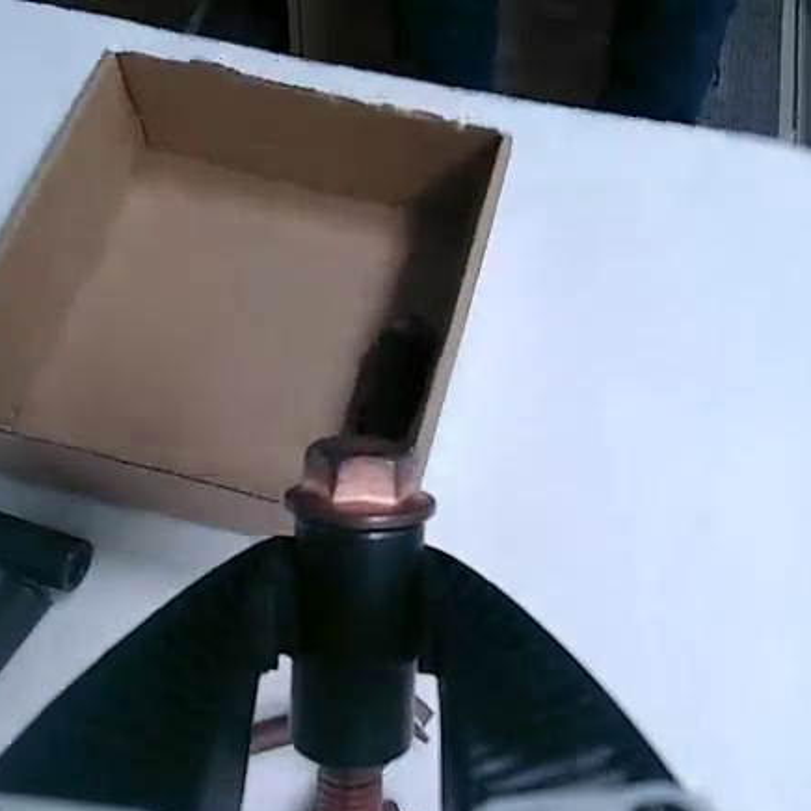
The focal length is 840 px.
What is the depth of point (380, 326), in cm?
31.9
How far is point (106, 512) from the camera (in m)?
0.288
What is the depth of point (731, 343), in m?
0.323
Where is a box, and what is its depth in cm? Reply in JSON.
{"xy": [226, 246], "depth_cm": 33.3}
